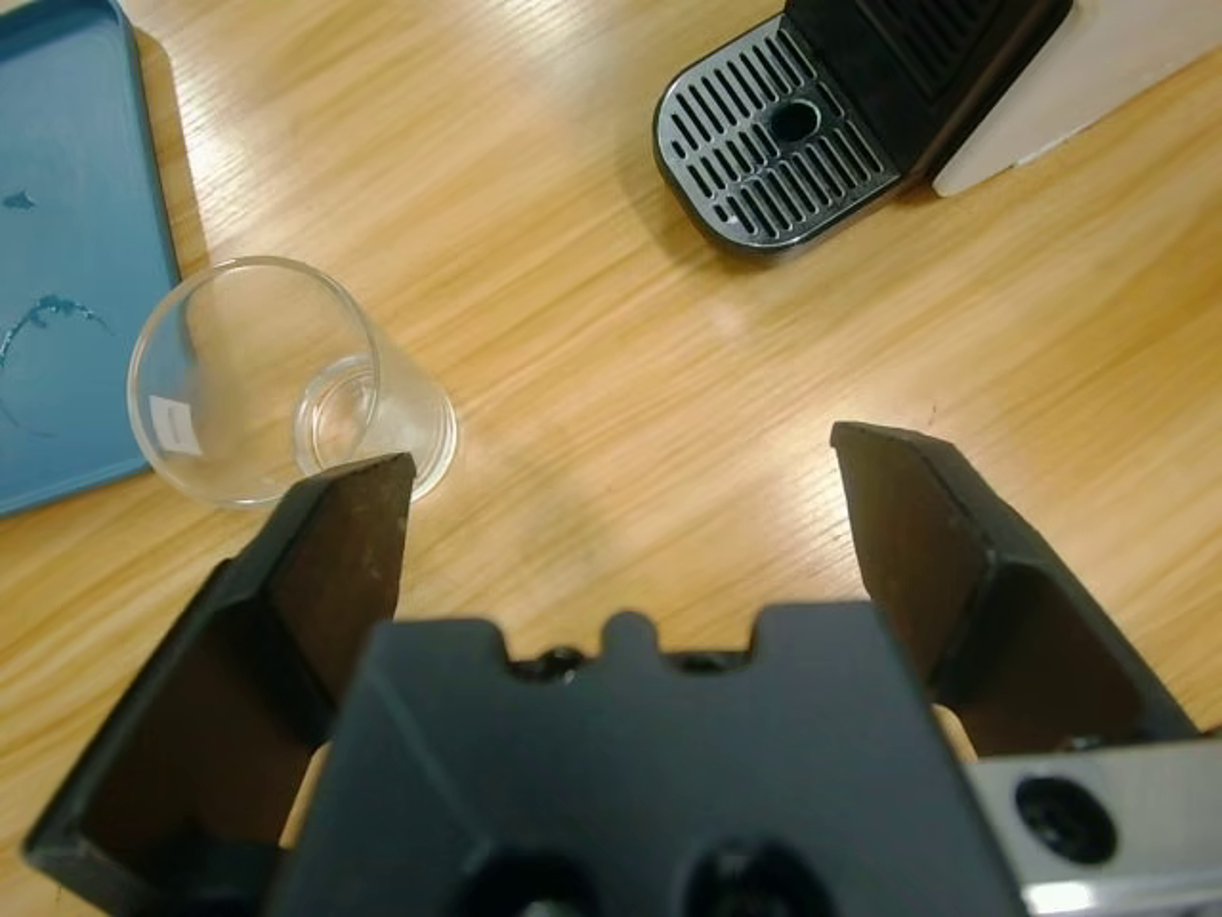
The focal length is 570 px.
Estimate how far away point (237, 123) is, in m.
0.25
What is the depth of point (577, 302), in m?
0.24
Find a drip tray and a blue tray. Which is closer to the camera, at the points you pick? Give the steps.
Drip tray: pixel (766, 151), depth ≈ 21.9 cm
Blue tray: pixel (86, 249), depth ≈ 24.6 cm
Comparison: 21.9 < 24.6
Answer: drip tray
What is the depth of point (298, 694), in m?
0.08
